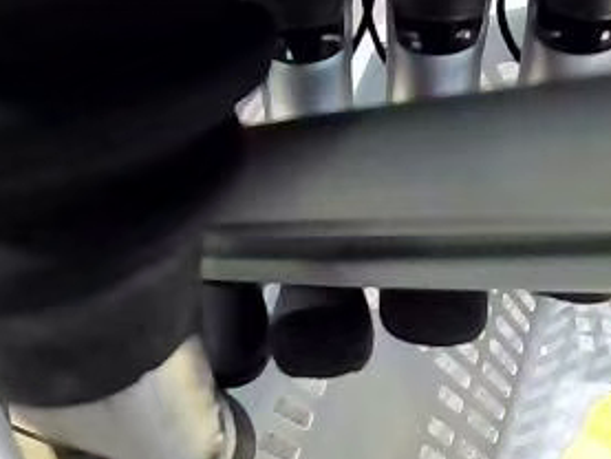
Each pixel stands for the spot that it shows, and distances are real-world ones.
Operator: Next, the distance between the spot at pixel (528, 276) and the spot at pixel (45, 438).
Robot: 0.060 m
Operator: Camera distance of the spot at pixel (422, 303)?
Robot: 0.122 m
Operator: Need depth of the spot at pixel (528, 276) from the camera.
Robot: 0.072 m
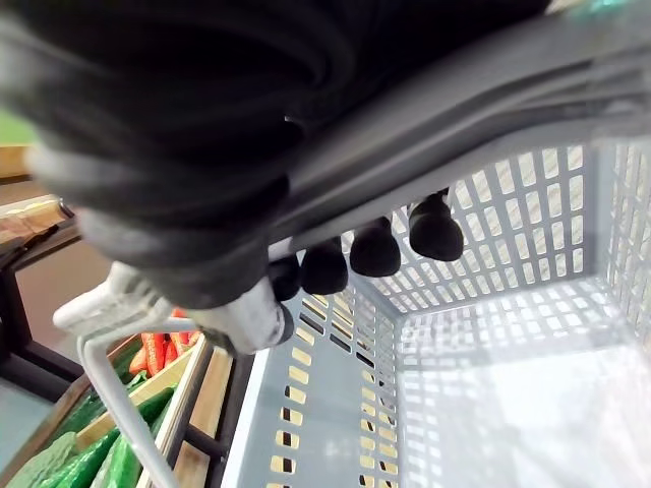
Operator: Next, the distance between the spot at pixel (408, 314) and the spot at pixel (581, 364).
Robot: 0.160 m
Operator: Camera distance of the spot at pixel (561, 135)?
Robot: 0.063 m
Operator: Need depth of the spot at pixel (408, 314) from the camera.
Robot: 0.368 m
